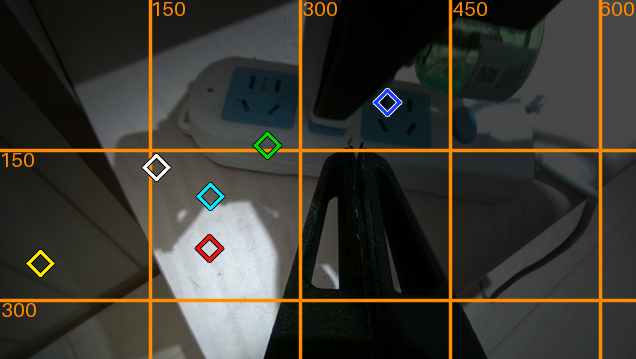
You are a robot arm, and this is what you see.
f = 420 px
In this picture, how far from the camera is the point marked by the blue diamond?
~20.7 centimeters

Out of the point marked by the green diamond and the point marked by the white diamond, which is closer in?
The point marked by the green diamond

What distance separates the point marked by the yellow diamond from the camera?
~66.5 centimeters

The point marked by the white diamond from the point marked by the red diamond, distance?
~5.9 centimeters

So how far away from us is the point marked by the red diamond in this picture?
~21.9 centimeters

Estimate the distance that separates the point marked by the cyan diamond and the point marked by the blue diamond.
~10.7 centimeters

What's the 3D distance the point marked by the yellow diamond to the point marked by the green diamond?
~63.6 centimeters

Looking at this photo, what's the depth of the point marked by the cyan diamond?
~23.2 centimeters

